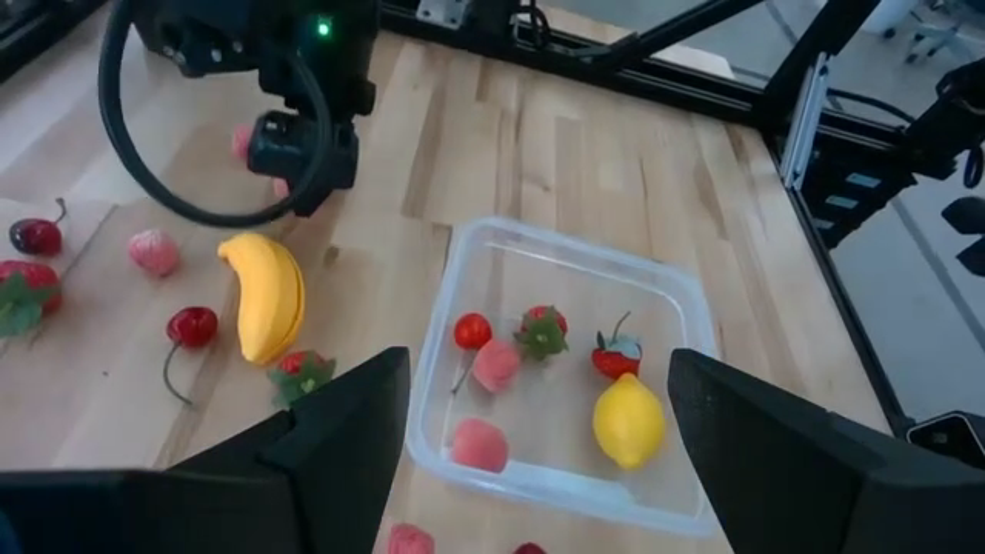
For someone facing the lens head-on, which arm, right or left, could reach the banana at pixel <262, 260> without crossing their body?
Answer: Right
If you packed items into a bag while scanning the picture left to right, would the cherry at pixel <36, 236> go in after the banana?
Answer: No
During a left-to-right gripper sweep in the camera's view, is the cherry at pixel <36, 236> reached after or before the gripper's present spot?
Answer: Before
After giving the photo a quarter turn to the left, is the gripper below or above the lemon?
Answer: Below
